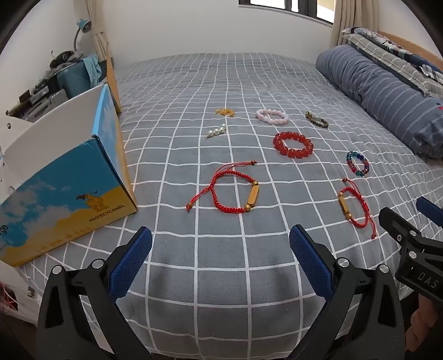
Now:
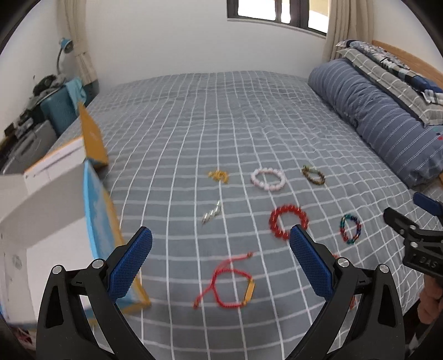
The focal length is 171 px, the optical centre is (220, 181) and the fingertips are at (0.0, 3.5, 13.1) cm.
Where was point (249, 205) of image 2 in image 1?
[253, 129]
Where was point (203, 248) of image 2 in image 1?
[205, 156]
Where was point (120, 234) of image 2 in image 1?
[123, 152]
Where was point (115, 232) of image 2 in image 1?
[119, 150]
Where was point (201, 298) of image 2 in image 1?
[196, 198]
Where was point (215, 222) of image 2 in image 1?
[219, 138]
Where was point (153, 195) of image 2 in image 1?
[161, 124]
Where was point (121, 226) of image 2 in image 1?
[126, 145]
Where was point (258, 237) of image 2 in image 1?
[262, 151]
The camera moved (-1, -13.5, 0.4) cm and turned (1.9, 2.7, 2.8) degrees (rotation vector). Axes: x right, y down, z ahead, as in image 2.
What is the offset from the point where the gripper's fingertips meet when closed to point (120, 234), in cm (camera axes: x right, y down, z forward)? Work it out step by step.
In image 1: (123, 152)
Lens distortion: too large to triangulate
Estimated depth: about 25.8 cm
Right of the camera: about -18.0 cm
Down from the camera: about 9.4 cm
Offset = (right, down, depth) - fingertips = (-18.0, 9.4, 25.8) - (0.0, 3.5, 13.1) = (-18.0, 5.9, 12.7) cm
Between the fingers? no
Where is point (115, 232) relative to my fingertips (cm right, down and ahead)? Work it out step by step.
In image 1: (119, 150)
Lens distortion: too large to triangulate
Estimated depth: about 23.8 cm
Right of the camera: about -17.5 cm
Down from the camera: about 8.5 cm
Offset = (right, down, depth) - fingertips = (-17.5, 8.5, 23.8) - (0.0, 3.5, 13.1) = (-17.5, 5.0, 10.7) cm
Between the fingers? no
